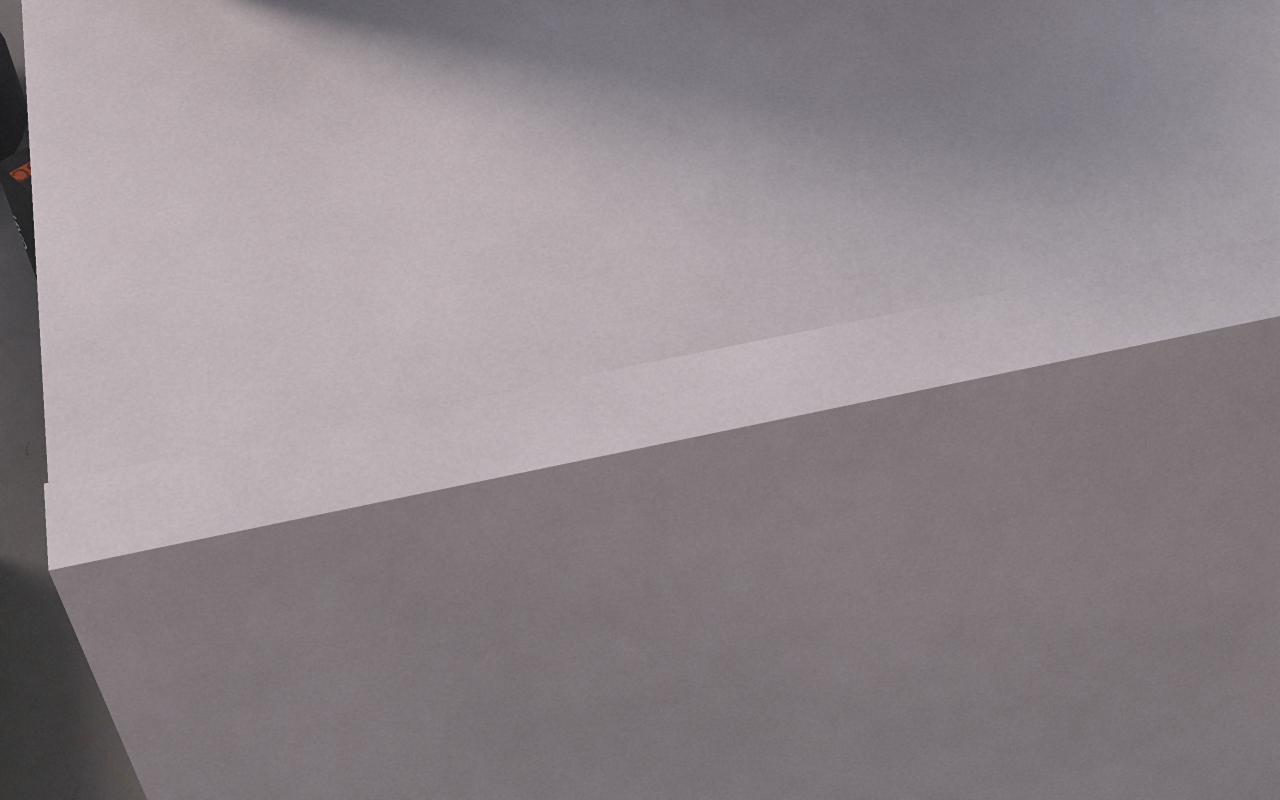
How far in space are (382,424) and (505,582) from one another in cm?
3.1

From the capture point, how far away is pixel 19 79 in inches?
30.59

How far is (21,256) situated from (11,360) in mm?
53

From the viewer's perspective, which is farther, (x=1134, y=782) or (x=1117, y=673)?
(x=1134, y=782)

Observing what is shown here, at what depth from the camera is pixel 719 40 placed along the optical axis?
32.8cm

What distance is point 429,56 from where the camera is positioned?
326mm

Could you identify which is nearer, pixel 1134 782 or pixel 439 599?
pixel 439 599

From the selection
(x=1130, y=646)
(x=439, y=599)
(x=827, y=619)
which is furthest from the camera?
(x=1130, y=646)

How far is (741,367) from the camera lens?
0.28 metres

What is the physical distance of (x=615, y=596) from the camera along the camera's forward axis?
0.956 feet

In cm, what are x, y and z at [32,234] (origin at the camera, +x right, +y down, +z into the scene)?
(-19.5, -5.3, 61.2)

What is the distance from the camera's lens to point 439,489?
0.862ft

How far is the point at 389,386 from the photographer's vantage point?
0.906 ft

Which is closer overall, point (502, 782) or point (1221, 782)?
point (502, 782)

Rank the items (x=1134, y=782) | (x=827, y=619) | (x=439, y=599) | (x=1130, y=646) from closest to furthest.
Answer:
(x=439, y=599) < (x=827, y=619) < (x=1130, y=646) < (x=1134, y=782)

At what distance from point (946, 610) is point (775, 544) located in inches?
1.65

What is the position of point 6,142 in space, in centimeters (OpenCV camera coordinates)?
(-24.4, -9.9, 73.3)

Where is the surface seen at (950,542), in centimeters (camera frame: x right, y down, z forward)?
(4.9, 2.3, 30.3)

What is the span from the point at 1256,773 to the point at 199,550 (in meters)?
0.24

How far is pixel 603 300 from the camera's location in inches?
11.29

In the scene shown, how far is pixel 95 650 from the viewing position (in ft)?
0.89

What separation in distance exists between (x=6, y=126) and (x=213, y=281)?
1.584ft

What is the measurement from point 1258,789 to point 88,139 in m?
0.27
